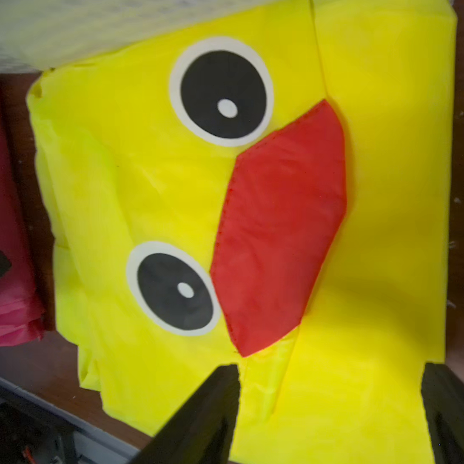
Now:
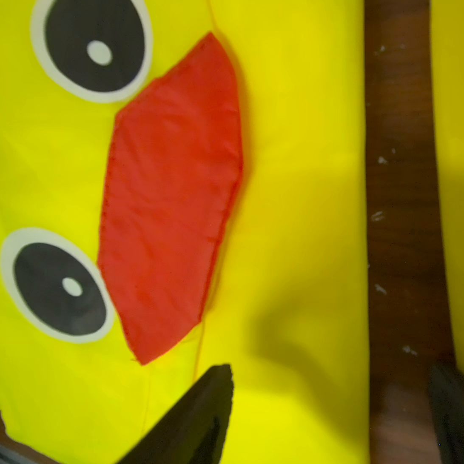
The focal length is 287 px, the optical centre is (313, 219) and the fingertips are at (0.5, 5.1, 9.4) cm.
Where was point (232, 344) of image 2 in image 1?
[321, 344]
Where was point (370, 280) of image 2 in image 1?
[447, 297]
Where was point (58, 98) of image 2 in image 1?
[188, 140]
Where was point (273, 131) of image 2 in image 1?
[372, 177]
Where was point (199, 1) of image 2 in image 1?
[315, 75]
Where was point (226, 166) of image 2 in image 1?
[333, 202]
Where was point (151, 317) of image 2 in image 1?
[254, 317]
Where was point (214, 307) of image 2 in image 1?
[310, 313]
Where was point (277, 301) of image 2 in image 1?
[366, 310]
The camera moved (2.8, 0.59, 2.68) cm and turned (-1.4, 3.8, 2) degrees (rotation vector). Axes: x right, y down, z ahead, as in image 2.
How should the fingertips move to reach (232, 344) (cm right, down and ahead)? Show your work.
In image 1: (321, 344)
Lens distortion: small
With the camera's turn undone = (321, 344) rotated by (1.4, -3.8, -2) degrees = (306, 336)
Shift in x = 306 - 232 = 74 px
Pixels from centre = 306 - 313 = -7 px
Depth = (focal length × move right - pixels from centre × move ahead) / shift = (287 × 2.8 - (-7) × 2.68) / 74 = (803.6 - (-18.76)) / 74 = 822.36 / 74 = 11.1 cm
Right of the camera ≈ -3.2 cm
Down from the camera ≈ 4.6 cm
Offset = (right, down, depth) - fingertips = (-3.2, 4.6, 11.1) - (0.5, 5.1, 9.4) = (-3.7, -0.5, 1.7) cm
Is that point where the fingertips would close? no
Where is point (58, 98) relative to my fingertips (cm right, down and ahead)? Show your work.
In image 1: (188, 140)
Lens distortion: small
With the camera's turn undone = (188, 140) rotated by (1.4, -3.8, -2) degrees = (161, 135)
Shift in x = 161 - 58 = 103 px
Pixels from centre = 161 - 313 = -152 px
Depth = (focal length × move right - pixels from centre × move ahead) / shift = (287 × 2.8 - (-152) × 2.68) / 103 = (803.6 - (-407.36)) / 103 = 1210.96 / 103 = 11.8 cm
Right of the camera ≈ -10.6 cm
Down from the camera ≈ -4.6 cm
Offset = (right, down, depth) - fingertips = (-10.6, -4.6, 11.8) - (0.5, 5.1, 9.4) = (-11.1, -9.7, 2.4) cm
Is that point where the fingertips would close? no
